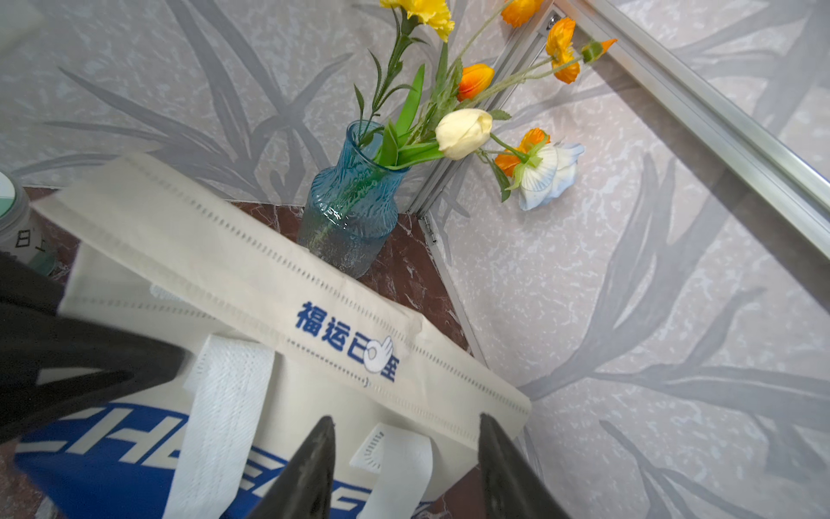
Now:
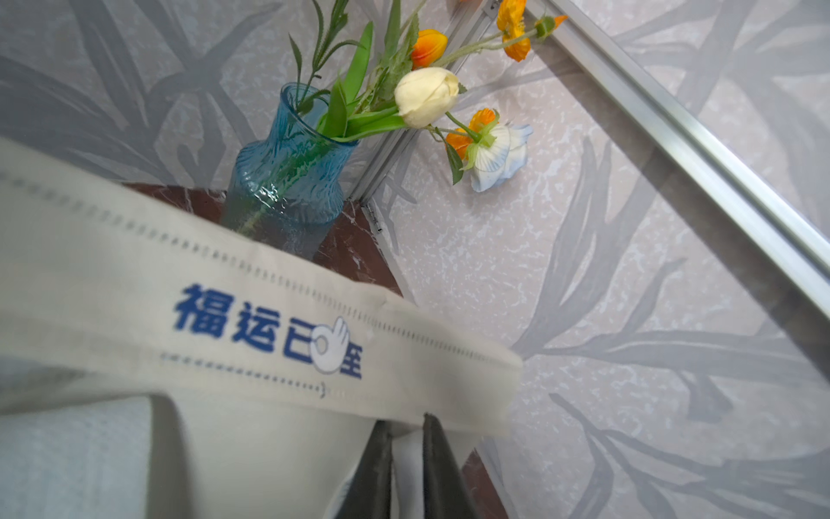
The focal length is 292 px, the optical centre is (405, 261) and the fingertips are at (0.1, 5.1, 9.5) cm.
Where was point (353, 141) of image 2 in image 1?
[404, 168]
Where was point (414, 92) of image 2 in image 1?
[451, 131]
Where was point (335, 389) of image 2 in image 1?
[374, 384]
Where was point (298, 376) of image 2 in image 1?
[353, 369]
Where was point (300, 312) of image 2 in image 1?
[363, 329]
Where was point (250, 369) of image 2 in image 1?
[328, 358]
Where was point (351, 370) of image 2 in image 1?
[388, 374]
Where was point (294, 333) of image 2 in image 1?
[356, 342]
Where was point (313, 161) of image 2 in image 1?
[371, 186]
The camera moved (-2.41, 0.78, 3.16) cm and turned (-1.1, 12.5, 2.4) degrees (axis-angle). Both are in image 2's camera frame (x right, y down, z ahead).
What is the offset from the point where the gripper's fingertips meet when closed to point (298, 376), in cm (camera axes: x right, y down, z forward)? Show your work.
Match in image 1: (353, 369)
Lens distortion: small
Without the rotation = (353, 369) rotated by (1.1, -12.5, -2.4) degrees = (289, 373)
Parallax in x = 289 - 298 = -9 px, too small to triangulate
Depth by eye ~ 8.2 cm
Right of the camera ~ -3.0 cm
Down from the camera ~ 3.0 cm
Offset = (right, down, depth) - fingertips = (-3.0, 3.0, 8.2) - (0.1, 5.1, 9.5) = (-3.1, -2.1, -1.3) cm
Is that point where the fingertips would close? no
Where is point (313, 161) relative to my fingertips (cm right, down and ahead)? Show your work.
Match in image 1: (371, 186)
Lens distortion: small, but non-square pixels can throw off triangulation
Depth by eye ~ 29.9 cm
Right of the camera ~ -9.4 cm
Down from the camera ~ -9.5 cm
Offset = (right, down, depth) - fingertips = (-9.4, -9.5, 29.9) - (0.1, 5.1, 9.5) = (-9.5, -14.6, 20.4) cm
Is that point where the fingertips would close? no
